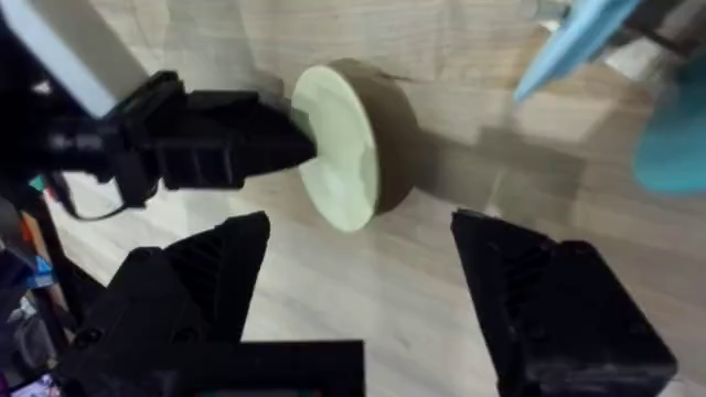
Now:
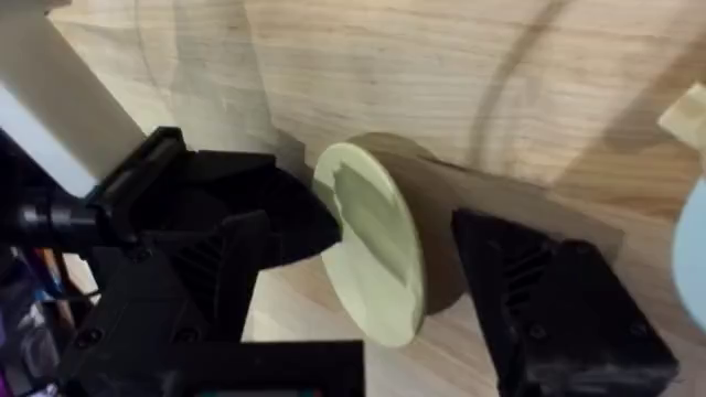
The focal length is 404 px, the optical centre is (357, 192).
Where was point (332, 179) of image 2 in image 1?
[307, 99]
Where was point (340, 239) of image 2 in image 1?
[315, 156]
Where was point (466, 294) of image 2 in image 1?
[415, 188]
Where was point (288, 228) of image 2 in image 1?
[272, 142]
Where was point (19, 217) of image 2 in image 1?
[48, 138]
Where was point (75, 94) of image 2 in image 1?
[93, 32]
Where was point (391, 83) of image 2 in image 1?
[348, 16]
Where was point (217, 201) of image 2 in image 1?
[213, 120]
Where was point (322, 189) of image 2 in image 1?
[299, 114]
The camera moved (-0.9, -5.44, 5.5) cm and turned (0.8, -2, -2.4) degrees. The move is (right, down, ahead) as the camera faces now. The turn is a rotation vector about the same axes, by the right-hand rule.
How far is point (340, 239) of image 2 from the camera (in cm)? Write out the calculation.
In image 1: (315, 156)
Lens distortion: small
Without the rotation = (315, 156) rotated by (-0.8, 2, 2.4) degrees = (331, 160)
Disparity in y = 160 − 239 = -79 px
Pixels from centre = 160 − 192 = -32 px
Depth = (focal length × move down − pixels from centre × move ahead) / disparity = (404 × (-5.44) − (-32) × 5.5) / (-79) = (-2197.76 − (-176)) / (-79) = -2021.76 / (-79) = 25.6 cm
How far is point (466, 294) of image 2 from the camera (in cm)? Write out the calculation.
In image 1: (415, 188)
Lens distortion: small
Without the rotation = (415, 188) rotated by (-0.8, 2, 2.4) degrees = (429, 196)
Disparity in y = 196 − 294 = -98 px
Pixels from centre = 196 − 192 = 4 px
Depth = (focal length × move down − pixels from centre × move ahead) / disparity = (404 × (-5.44) − 4 × 5.5) / (-98) = (-2197.76 − 22) / (-98) = -2219.76 / (-98) = 22.7 cm
